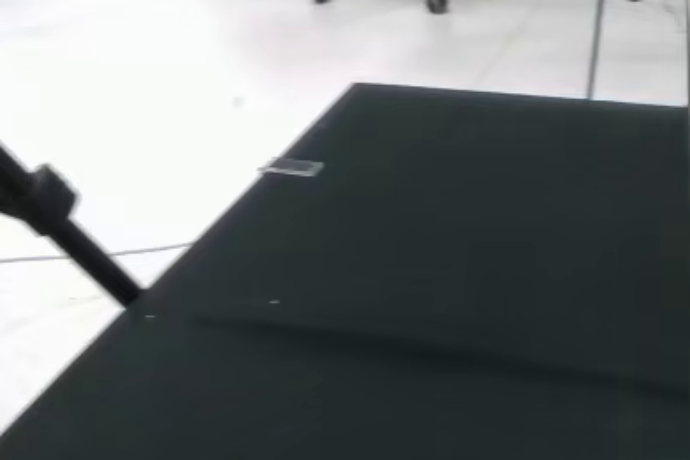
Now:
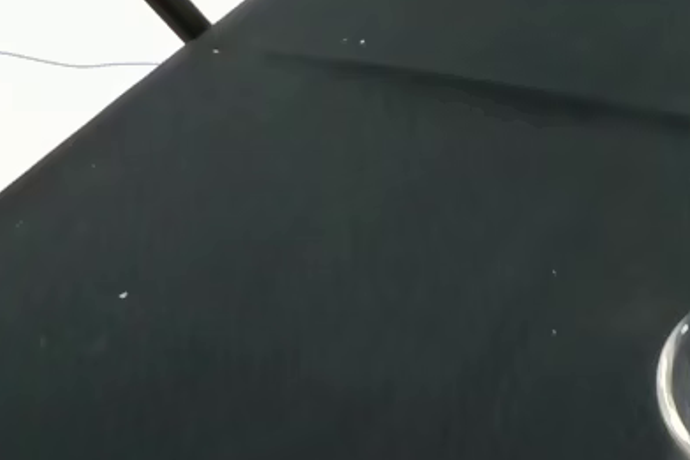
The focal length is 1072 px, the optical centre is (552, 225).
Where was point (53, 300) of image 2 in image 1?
out of view
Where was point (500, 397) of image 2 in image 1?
out of view
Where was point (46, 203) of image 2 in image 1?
out of view
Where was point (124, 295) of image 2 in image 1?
out of view
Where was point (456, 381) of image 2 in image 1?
out of view
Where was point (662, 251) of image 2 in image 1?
out of view
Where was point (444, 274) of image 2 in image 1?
out of view
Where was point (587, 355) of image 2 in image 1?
out of view
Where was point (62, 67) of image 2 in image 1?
out of view
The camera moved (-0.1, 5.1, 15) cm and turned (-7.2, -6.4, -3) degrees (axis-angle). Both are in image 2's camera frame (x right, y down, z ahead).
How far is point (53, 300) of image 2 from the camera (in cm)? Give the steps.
Match in image 1: out of view, so can't triangulate
Depth by eye ≈ 43.6 cm
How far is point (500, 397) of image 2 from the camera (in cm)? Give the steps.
Match in image 1: out of view, so can't triangulate
Depth by eye ≈ 37.6 cm
